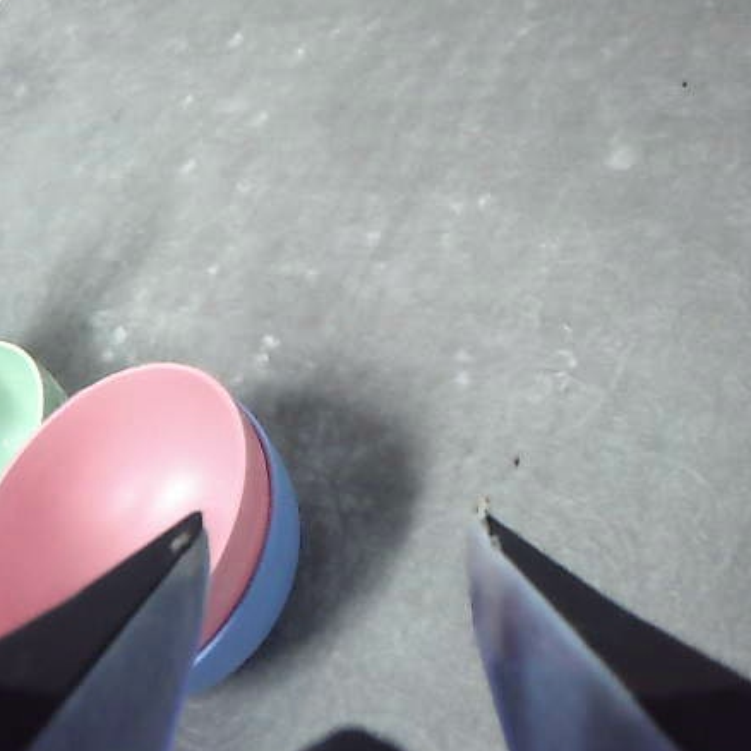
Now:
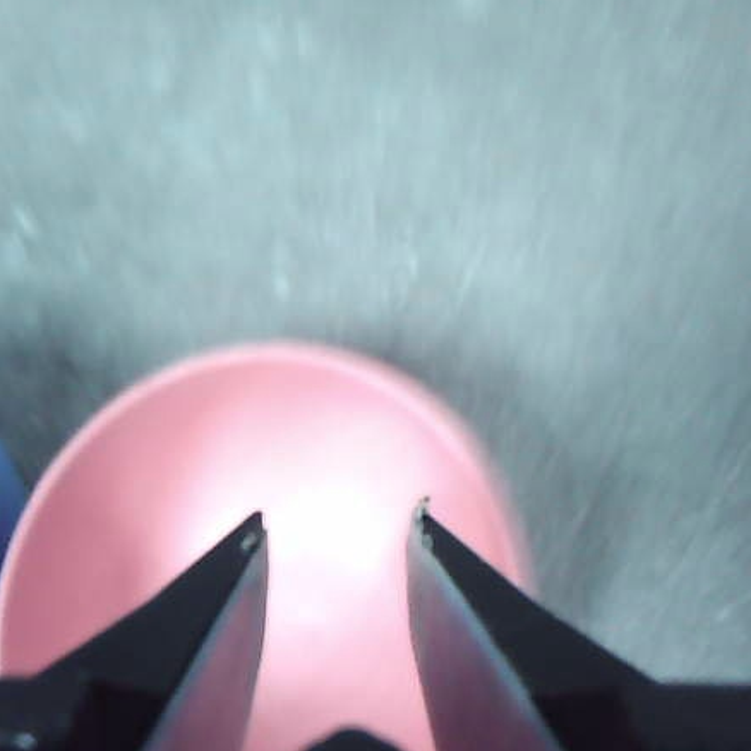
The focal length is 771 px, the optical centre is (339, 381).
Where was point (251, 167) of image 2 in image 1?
[440, 293]
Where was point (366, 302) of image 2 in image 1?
[531, 390]
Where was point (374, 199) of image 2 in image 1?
[539, 311]
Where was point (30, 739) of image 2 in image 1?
on the gripper
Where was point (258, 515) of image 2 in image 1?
on the gripper
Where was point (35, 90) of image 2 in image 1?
[281, 249]
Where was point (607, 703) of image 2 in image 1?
on the gripper
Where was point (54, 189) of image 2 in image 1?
[291, 317]
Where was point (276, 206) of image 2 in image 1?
[459, 320]
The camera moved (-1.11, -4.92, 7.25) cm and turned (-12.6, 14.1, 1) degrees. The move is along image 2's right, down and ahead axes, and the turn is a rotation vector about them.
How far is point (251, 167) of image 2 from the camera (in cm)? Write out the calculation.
Match in image 1: (440, 293)
Lens distortion: small
With the camera's turn undone = (440, 293) rotated by (12.6, -14.1, -1) degrees = (246, 113)
Parallax in y = 113 − 167 = -54 px
Pixels from centre = 113 − 381 = -268 px
Depth = (focal length × move down − pixels from centre × move ahead) ÷ parallax = (771 × (-4.92) − (-268) × 7.25) ÷ (-54) = (-3793.32 − (-1943)) ÷ (-54) = -1850.32 ÷ (-54) = 34.3 cm
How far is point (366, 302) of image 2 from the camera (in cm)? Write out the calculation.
Match in image 1: (531, 390)
Lens distortion: small
With the camera's turn undone = (531, 390) rotated by (12.6, -14.1, -1) degrees = (337, 218)
Parallax in y = 218 − 302 = -84 px
Pixels from centre = 218 − 381 = -163 px
Depth = (focal length × move down − pixels from centre × move ahead) ÷ parallax = (771 × (-4.92) − (-163) × 7.25) ÷ (-84) = (-3793.32 − (-1181.75)) ÷ (-84) = -2611.57 ÷ (-84) = 31.1 cm
